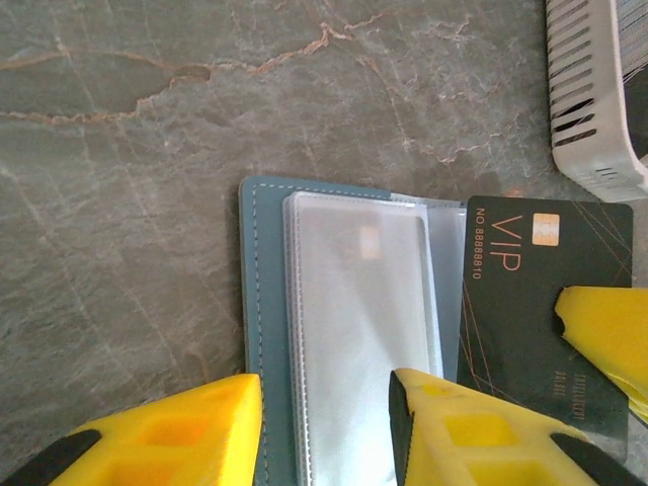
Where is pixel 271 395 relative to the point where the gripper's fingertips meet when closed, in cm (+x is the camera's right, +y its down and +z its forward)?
(-1.4, 0.7, 1.5)

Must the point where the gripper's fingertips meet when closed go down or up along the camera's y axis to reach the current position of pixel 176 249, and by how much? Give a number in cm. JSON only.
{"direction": "up", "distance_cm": 3.3}

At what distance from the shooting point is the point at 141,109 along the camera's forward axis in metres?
0.104

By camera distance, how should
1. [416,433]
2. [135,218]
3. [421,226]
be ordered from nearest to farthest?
[416,433], [135,218], [421,226]

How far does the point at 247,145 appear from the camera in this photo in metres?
0.121

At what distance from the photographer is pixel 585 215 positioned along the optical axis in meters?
0.133

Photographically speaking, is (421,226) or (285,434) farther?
(421,226)

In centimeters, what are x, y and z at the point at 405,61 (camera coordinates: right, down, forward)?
(3.8, -8.0, 17.3)

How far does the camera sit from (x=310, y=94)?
0.455ft

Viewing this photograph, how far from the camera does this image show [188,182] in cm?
10.9

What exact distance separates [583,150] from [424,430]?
0.225 meters

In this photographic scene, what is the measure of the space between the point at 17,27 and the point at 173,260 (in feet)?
0.209

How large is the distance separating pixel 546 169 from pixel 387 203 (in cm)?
15.2

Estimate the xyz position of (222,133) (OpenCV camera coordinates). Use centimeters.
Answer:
(-2.9, -3.3, 11.7)

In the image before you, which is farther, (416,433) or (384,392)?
(384,392)

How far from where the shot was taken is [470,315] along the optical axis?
137 millimetres

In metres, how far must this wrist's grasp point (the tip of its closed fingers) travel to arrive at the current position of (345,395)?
0.027

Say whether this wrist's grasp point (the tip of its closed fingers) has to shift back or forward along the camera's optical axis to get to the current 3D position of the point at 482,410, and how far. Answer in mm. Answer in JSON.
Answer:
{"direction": "back", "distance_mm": 24}

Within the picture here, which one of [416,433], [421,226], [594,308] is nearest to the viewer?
[416,433]

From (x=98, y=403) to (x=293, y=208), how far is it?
69 millimetres

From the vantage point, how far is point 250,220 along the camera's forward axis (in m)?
0.113

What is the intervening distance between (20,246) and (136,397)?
43mm

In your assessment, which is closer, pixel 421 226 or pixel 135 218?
pixel 135 218

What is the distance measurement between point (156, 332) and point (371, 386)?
65 mm

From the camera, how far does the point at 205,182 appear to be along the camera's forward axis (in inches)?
4.40

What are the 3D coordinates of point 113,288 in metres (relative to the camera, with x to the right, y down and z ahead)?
(-0.049, 0.011, 0.095)

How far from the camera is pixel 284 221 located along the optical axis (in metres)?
0.116
